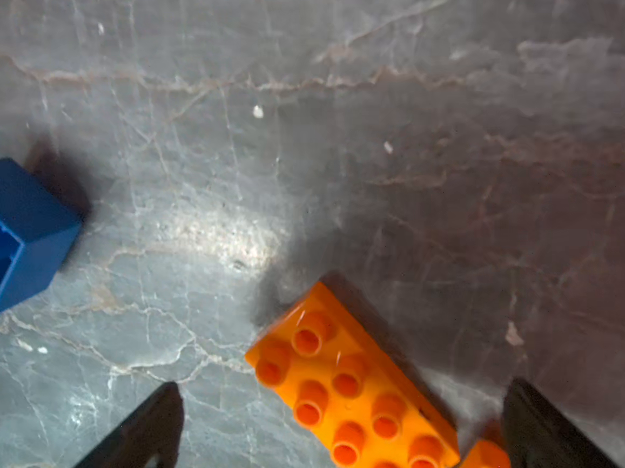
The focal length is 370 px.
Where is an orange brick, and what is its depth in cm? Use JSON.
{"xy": [353, 399], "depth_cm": 10.9}
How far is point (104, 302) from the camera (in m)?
0.131
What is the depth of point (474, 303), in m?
0.105
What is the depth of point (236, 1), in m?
0.100
